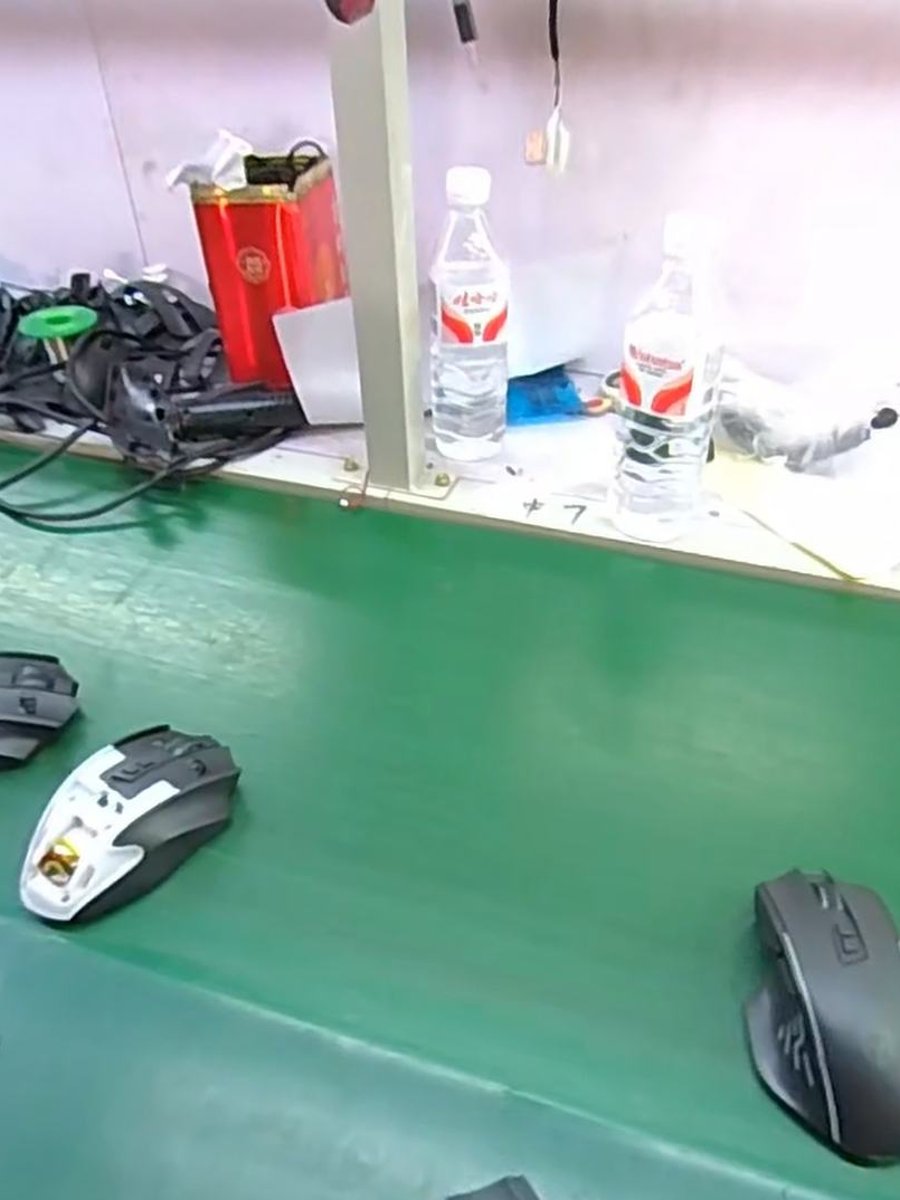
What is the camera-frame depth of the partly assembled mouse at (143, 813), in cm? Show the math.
Edge pixels: (26, 910), (219, 741)
Physical size across the view ≈ 13.3 cm
Apparent size = √((219 - 26)² + (910 - 741)²) = 257 px
Focal length ≈ 870 px
Depth = focal length × physical size / apparent size = 870 × 13.3 / 257 = 45.0 cm
